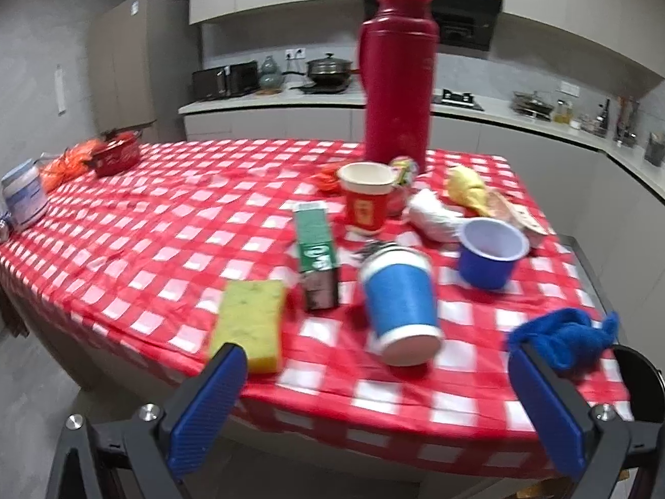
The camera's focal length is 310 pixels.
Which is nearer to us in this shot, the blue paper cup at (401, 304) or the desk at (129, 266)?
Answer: It's the blue paper cup.
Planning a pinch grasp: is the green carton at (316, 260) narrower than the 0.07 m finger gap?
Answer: Yes.
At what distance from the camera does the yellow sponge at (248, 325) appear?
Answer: The depth is 25 cm.
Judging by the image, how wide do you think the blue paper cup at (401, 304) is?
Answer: Maybe 6 cm.
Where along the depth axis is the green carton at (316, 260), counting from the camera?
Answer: Close to 28 cm.
